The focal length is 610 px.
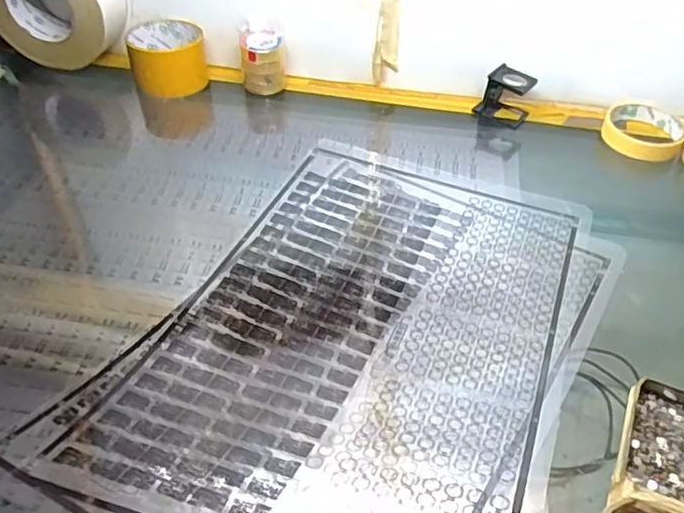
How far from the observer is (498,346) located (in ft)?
1.463

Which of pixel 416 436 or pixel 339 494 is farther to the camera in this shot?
pixel 416 436

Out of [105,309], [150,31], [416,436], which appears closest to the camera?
[416,436]

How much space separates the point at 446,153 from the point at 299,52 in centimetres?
22.0

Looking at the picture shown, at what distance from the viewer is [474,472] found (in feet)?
1.103

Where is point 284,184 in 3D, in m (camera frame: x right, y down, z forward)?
(-0.055, -0.069, 0.590)

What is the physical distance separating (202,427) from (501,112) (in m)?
0.499

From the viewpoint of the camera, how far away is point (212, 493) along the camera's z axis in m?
0.332

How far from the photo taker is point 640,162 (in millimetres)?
684

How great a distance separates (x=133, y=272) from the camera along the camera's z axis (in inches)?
19.83

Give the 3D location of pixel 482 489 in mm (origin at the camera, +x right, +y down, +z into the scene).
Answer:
(76, 125, 325)

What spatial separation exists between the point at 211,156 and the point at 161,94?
0.132 m

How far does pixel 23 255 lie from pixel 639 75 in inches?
26.31

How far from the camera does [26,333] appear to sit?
0.454 meters

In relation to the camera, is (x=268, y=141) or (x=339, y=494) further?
(x=268, y=141)

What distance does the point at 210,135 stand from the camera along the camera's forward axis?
66.4 centimetres

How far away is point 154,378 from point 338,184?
259mm

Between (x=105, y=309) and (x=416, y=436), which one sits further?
(x=105, y=309)

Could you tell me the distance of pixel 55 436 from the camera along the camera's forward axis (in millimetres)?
385

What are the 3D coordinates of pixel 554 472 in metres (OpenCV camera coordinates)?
(0.202, 0.205, 0.571)

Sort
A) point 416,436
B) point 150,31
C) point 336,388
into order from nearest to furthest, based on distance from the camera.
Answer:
point 416,436
point 336,388
point 150,31

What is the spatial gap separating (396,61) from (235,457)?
513mm

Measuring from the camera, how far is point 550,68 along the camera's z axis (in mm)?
712
